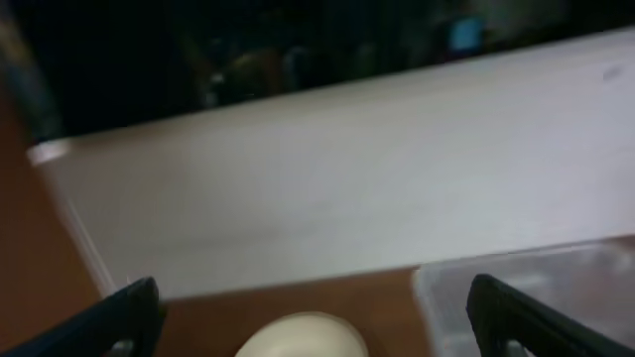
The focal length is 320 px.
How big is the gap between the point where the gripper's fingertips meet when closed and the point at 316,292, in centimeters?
59.5

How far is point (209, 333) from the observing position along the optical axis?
60.2 centimetres

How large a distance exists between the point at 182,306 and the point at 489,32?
0.795m

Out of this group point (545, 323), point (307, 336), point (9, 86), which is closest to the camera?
point (545, 323)

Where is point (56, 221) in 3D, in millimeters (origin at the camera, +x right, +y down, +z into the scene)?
(-522, 84, 632)

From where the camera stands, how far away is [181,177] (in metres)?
0.629

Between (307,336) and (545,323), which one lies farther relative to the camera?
(307,336)

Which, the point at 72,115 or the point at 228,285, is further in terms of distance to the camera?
the point at 228,285

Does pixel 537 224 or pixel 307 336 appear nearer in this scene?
pixel 307 336

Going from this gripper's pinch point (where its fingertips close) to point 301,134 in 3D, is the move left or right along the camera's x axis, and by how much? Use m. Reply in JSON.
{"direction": "left", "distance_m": 0.033}

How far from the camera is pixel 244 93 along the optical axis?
576 mm

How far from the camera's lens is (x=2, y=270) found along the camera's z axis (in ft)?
1.756

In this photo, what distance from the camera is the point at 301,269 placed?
0.698 m

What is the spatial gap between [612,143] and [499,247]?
0.274 meters

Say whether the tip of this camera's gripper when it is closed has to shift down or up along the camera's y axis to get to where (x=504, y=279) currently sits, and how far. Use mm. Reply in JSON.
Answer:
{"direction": "down", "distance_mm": 110}

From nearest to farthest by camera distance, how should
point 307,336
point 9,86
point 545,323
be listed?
1. point 545,323
2. point 307,336
3. point 9,86

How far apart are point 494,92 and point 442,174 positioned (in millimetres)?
167

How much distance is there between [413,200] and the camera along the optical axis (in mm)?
633

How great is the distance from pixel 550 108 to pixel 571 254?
0.862 feet

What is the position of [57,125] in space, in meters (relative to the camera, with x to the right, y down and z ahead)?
(-0.498, -0.103, 0.605)

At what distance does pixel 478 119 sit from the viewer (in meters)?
0.572

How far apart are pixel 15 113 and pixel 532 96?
932mm

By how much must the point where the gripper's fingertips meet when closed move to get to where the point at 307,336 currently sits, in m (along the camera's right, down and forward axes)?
(-0.019, 0.225, 0.431)

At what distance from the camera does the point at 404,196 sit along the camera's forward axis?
24.82 inches

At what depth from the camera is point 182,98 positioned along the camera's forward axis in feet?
1.908

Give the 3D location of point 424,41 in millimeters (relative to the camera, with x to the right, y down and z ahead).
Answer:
(175, -231, 536)

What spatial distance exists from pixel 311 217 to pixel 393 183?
17.6cm
